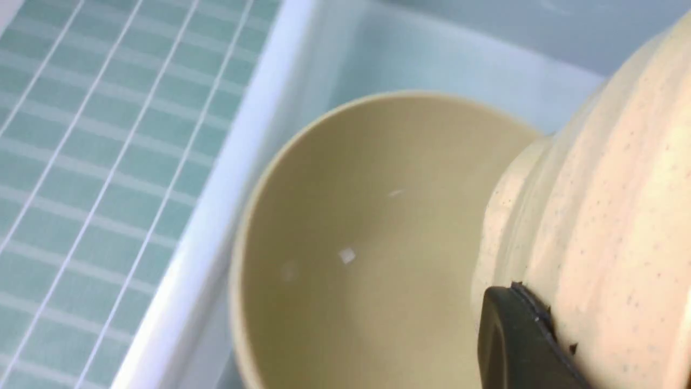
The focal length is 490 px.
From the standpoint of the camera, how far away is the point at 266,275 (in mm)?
242

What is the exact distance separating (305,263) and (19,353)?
0.225 metres

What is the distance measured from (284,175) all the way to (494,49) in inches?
13.33

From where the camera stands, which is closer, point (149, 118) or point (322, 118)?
point (322, 118)

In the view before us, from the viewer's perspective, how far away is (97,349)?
1.140ft

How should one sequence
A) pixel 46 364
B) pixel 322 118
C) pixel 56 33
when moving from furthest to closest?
pixel 56 33 → pixel 46 364 → pixel 322 118

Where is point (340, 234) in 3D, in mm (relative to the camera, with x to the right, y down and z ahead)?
(-4, 20, 292)

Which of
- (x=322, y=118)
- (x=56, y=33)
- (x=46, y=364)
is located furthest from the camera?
(x=56, y=33)

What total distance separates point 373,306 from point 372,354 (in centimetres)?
2.8

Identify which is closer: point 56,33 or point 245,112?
point 245,112

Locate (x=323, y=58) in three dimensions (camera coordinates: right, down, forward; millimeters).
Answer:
(-21, -127, 434)

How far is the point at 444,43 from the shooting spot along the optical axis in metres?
0.494

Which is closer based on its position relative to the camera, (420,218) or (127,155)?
(420,218)

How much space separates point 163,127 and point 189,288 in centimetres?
21.8

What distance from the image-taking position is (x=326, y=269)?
28.6 centimetres

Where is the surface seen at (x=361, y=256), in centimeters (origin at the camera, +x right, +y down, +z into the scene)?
(0.9, 3.5, 30.0)

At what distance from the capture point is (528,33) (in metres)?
0.471

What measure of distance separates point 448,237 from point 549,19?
26.4cm

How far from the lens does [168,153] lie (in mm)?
407

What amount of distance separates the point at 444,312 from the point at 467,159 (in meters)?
0.095

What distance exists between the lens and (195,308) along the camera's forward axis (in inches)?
9.41

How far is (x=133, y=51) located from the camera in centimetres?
43.6

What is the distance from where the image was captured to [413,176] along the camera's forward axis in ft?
0.983
